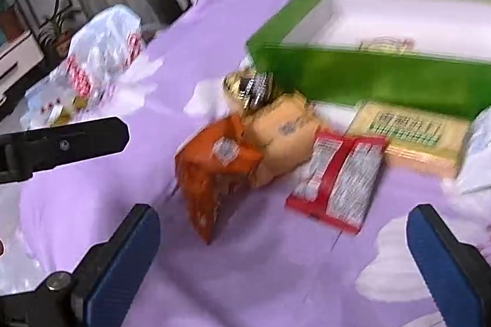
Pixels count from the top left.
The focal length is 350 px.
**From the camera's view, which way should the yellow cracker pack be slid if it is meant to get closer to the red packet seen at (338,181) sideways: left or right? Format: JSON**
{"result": "left"}

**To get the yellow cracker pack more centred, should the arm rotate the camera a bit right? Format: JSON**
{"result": "yes"}

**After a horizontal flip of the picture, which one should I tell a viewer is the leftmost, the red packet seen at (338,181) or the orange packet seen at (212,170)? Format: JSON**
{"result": "the red packet"}

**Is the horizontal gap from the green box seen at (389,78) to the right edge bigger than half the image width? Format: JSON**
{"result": "no"}

